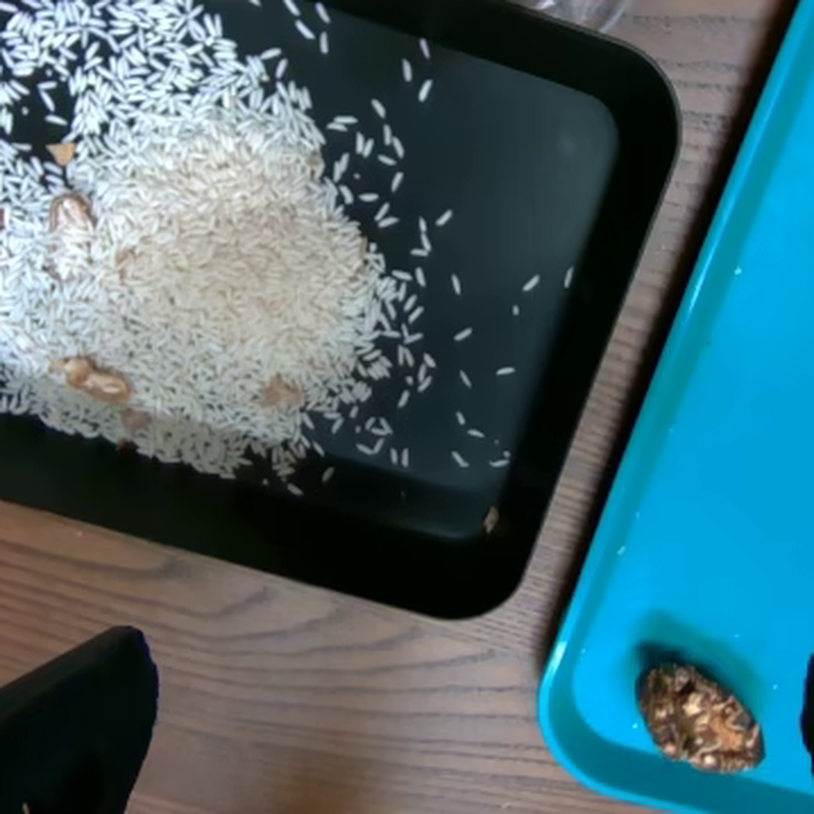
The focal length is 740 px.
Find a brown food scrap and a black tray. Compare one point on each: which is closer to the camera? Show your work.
Brown food scrap: pixel (704, 726), depth ≈ 27.6 cm
Black tray: pixel (549, 91), depth ≈ 23.3 cm
Compare the depths: 23.3 < 27.6
Closer: black tray
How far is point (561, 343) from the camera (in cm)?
25.8
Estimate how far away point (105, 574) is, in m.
0.293
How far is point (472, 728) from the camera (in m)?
0.313
